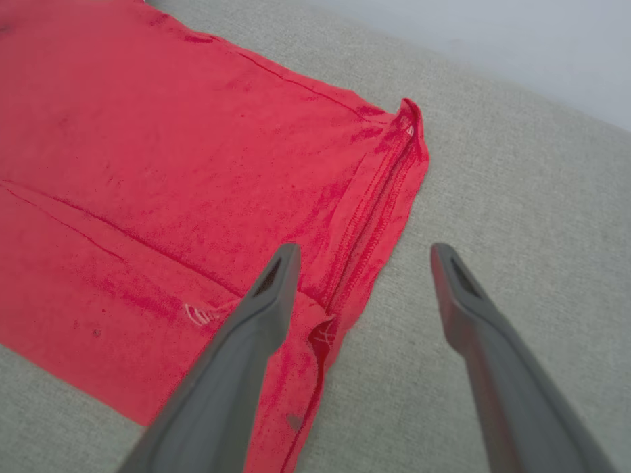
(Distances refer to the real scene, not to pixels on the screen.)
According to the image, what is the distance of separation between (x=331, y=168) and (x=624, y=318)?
223 millimetres

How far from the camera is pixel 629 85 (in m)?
0.369

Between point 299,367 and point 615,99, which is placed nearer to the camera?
point 299,367

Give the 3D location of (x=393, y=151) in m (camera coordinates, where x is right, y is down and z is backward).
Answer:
(0.055, -0.060, -0.225)

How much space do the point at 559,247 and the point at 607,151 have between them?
0.433 feet

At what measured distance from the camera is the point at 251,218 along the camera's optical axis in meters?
0.209

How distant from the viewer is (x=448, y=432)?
16.6 cm

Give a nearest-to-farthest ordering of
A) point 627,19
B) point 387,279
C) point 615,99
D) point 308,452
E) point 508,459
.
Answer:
point 508,459, point 308,452, point 387,279, point 627,19, point 615,99

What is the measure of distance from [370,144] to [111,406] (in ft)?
0.708

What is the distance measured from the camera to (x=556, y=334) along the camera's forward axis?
18.5 cm

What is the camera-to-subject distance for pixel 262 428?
163mm

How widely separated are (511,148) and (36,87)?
14.18 inches

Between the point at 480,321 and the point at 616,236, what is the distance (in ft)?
0.775

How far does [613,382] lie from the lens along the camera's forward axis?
0.574 feet

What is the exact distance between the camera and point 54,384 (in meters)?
0.180

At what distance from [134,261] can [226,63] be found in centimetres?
17.1

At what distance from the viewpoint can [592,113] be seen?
0.420 meters

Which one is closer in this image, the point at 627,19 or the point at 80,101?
the point at 80,101

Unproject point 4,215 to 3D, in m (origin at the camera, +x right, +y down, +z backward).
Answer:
(-0.183, -0.012, -0.211)

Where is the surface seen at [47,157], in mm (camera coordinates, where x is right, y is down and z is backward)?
(-171, -51, -228)

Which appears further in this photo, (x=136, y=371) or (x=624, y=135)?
(x=624, y=135)

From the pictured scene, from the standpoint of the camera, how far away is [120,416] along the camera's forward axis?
0.569ft

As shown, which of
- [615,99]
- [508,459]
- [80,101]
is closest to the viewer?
[508,459]
